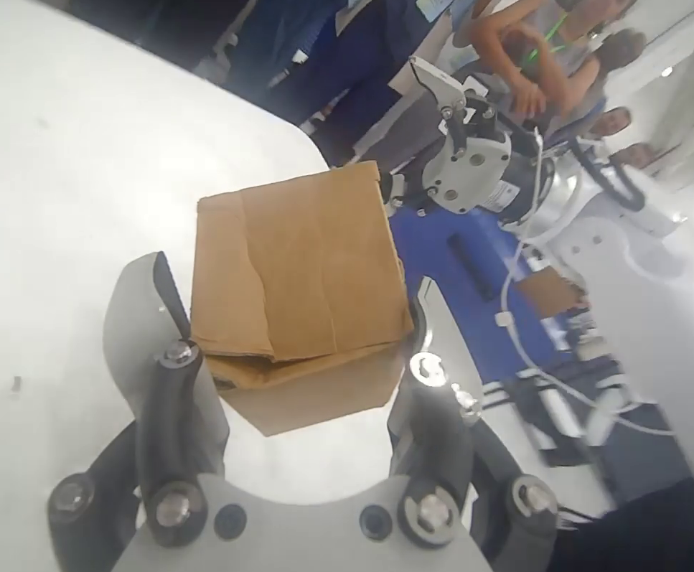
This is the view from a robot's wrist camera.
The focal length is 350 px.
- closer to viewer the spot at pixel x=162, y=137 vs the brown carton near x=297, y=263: The brown carton near x=297, y=263
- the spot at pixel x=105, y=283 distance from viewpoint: 22cm
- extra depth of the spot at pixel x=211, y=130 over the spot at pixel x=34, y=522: 28cm
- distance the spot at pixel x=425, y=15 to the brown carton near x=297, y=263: 139cm
